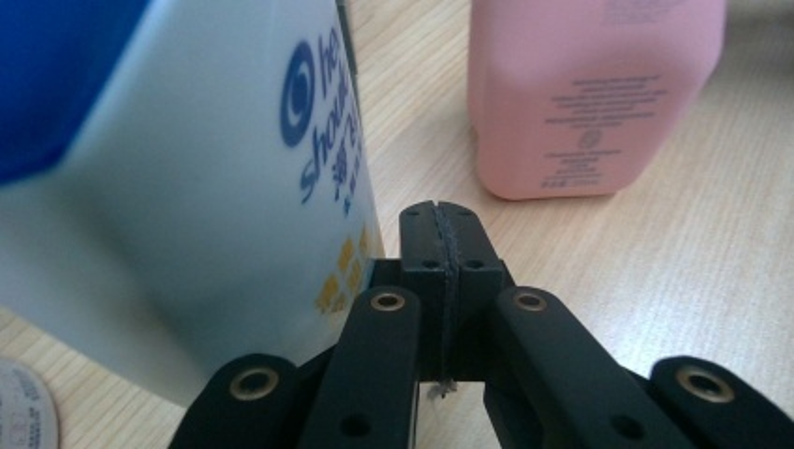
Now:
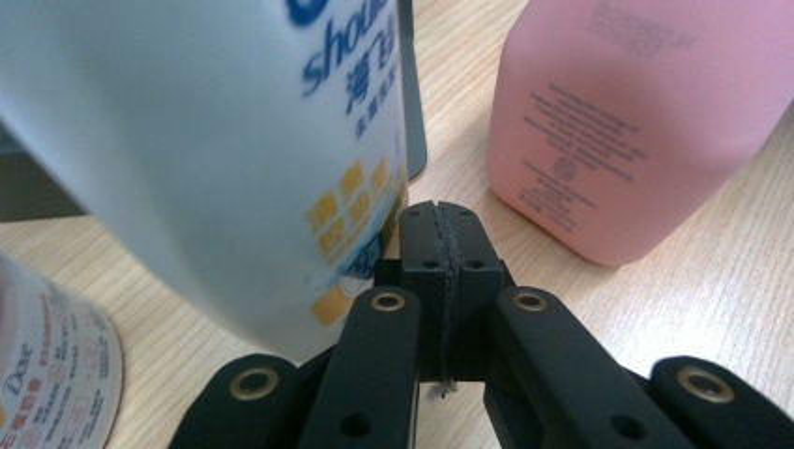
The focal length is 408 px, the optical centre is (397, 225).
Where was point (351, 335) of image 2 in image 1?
on the gripper
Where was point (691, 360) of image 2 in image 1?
on the gripper
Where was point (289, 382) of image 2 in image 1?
on the gripper
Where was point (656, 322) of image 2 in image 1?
hidden
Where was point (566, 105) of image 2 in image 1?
moved
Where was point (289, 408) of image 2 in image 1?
on the gripper
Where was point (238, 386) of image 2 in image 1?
on the gripper
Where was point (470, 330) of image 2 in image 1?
on the gripper
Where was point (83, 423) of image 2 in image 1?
out of view
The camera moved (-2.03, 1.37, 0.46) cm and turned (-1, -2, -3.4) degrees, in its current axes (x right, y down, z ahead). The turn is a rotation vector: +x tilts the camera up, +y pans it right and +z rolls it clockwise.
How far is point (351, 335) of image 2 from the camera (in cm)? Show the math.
Match in image 1: it moves with the camera, so can't triangulate
Estimated depth ≈ 6.5 cm
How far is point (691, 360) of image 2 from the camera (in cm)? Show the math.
Match in image 1: it moves with the camera, so can't triangulate
Estimated depth ≈ 6.0 cm
